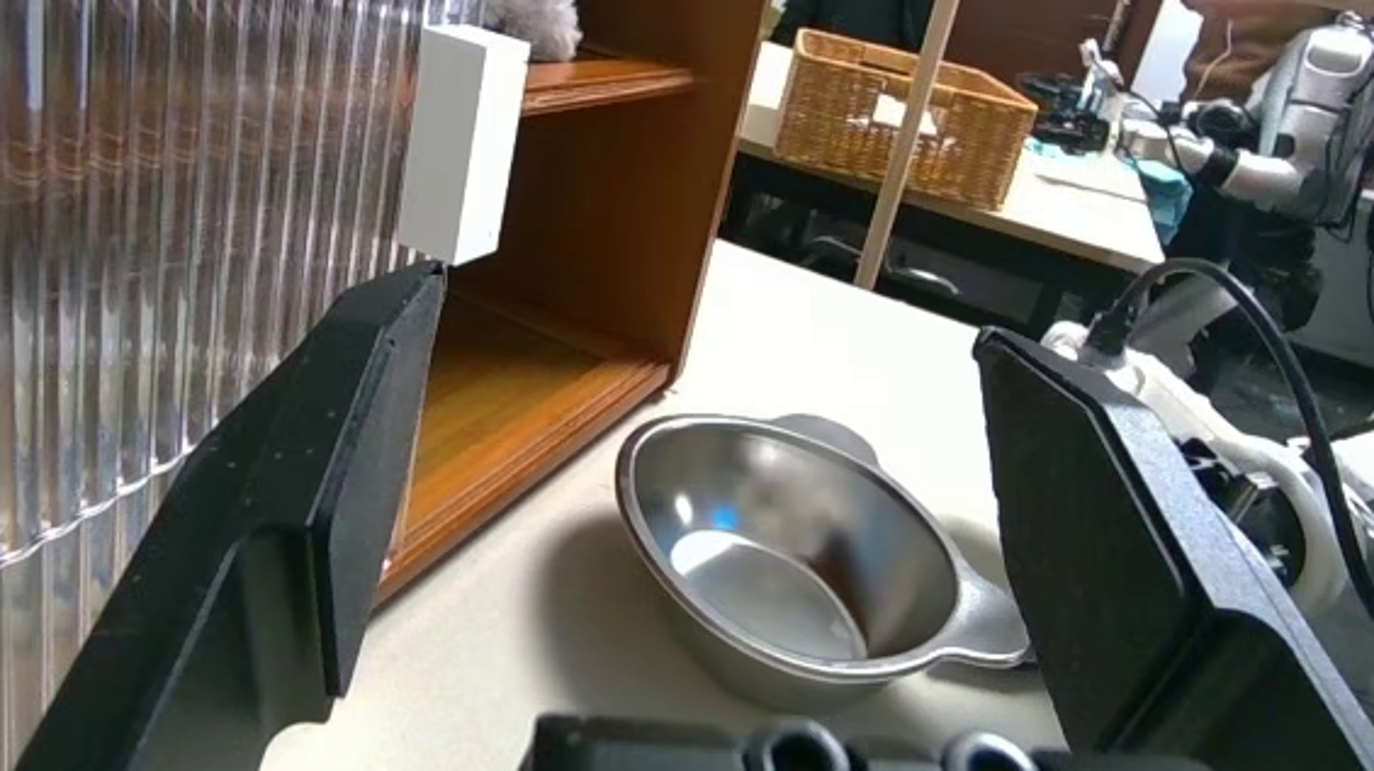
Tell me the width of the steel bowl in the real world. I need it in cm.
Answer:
13
